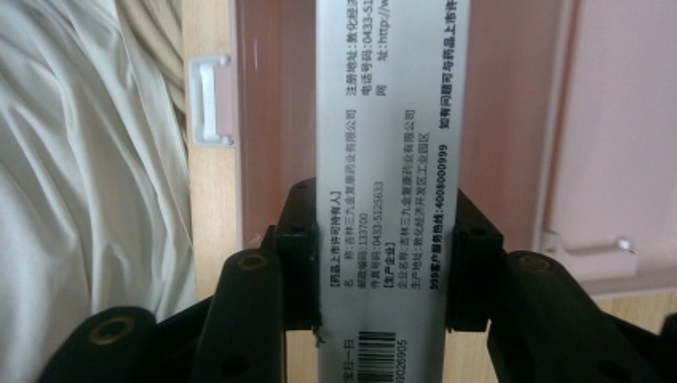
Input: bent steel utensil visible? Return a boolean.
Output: False
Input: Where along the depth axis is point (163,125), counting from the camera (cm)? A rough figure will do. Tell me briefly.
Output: Measured from the camera, point (163,125) is 29 centimeters away.
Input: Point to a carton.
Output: (391,144)
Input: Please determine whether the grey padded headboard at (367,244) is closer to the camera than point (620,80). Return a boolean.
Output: I can't find the grey padded headboard in this picture.
